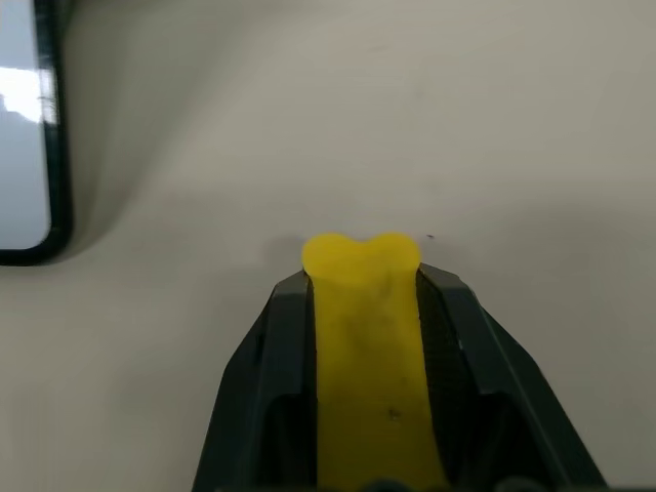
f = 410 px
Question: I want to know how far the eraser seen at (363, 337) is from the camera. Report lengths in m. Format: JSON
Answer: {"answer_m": 0.089}

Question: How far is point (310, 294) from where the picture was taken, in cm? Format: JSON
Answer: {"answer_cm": 8.5}

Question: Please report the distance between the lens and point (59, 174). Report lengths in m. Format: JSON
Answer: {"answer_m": 0.118}

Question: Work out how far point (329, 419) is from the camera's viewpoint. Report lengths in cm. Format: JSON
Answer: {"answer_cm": 8.2}

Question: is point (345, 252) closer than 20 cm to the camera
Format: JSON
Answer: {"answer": true}

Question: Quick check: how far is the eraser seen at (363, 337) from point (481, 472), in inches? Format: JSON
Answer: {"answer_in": 1.3}

